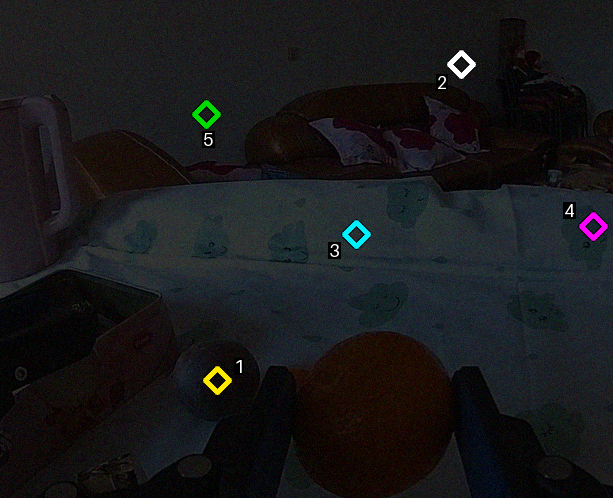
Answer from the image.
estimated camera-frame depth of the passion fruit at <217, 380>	0.2 metres.
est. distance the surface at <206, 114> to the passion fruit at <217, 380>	2.5 metres.
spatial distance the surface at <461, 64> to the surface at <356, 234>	3.8 metres.
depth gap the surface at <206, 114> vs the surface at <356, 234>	2.1 metres.
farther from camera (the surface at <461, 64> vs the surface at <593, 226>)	The surface at <461, 64>.
